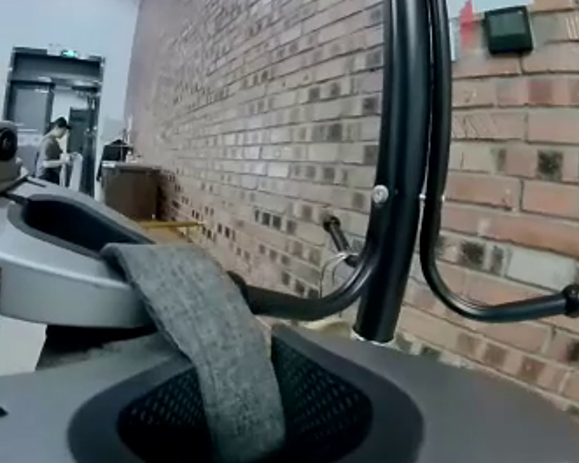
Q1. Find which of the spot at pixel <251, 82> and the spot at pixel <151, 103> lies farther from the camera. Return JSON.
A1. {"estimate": "spot at pixel <151, 103>"}

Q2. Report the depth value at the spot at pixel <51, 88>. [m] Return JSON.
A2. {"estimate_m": 3.270}

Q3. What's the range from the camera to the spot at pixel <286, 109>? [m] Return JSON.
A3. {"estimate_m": 0.822}

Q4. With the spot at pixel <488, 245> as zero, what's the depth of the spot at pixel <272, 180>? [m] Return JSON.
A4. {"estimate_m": 0.467}

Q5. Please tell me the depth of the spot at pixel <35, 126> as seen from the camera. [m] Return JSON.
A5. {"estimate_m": 3.320}

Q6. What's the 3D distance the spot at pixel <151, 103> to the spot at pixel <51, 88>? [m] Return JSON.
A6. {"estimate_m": 3.278}

